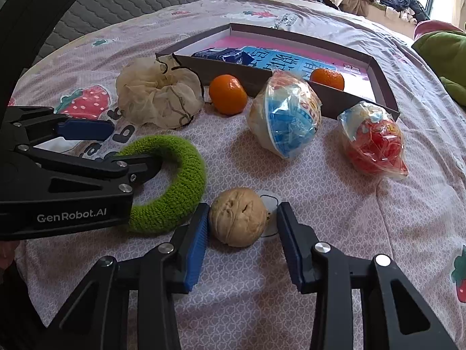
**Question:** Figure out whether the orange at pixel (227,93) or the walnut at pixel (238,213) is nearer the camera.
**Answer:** walnut

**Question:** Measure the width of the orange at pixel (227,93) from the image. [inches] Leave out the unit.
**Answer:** 1.2

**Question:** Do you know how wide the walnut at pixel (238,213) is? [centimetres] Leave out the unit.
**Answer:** 3.0

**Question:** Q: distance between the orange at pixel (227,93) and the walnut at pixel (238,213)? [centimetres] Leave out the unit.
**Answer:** 11.2

